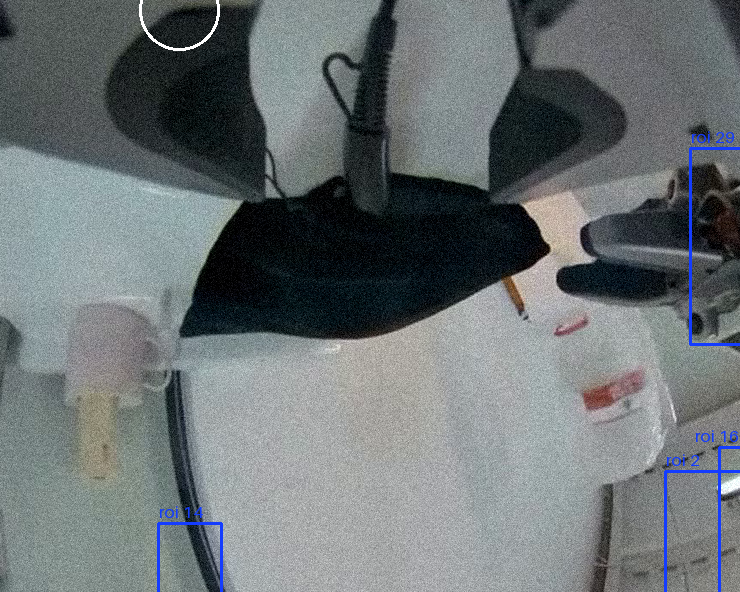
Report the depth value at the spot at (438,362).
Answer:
69.7 centimeters from the camera.
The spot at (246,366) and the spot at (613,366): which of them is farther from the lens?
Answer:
The spot at (613,366) is more distant.
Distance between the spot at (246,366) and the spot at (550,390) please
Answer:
They're about 168.7 centimeters apart.
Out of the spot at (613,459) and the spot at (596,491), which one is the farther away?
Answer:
The spot at (596,491) lies farther out.
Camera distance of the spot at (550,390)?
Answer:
Its depth is about 132.8 centimeters.
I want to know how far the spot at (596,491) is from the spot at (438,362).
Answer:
244.9 centimeters
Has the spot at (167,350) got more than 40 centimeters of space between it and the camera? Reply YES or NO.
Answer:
NO
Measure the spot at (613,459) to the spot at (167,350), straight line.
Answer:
I get 96.3 centimeters.
